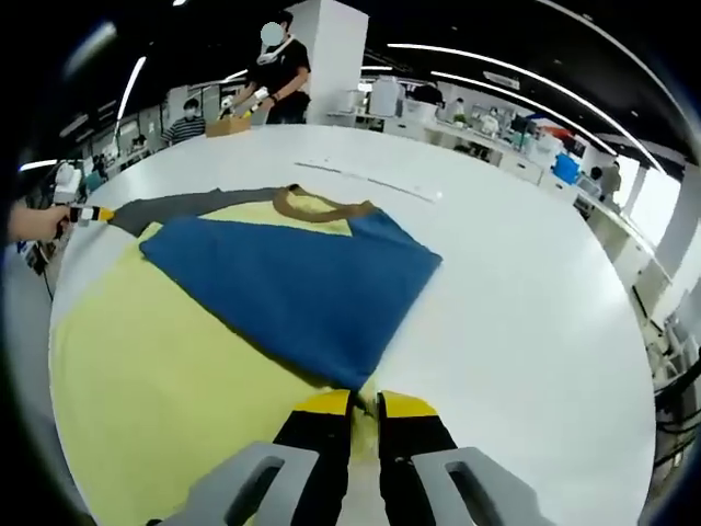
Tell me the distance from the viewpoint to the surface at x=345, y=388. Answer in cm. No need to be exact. I'd estimate 12 cm.
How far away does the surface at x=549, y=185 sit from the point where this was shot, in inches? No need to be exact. 56 in, roughly.
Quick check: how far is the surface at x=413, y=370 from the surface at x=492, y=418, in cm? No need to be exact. I'd say 6 cm.
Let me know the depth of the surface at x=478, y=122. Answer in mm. Its depth is about 3915 mm.
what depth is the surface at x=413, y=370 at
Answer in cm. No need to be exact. It's about 14 cm away.
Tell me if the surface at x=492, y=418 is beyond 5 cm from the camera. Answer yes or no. yes
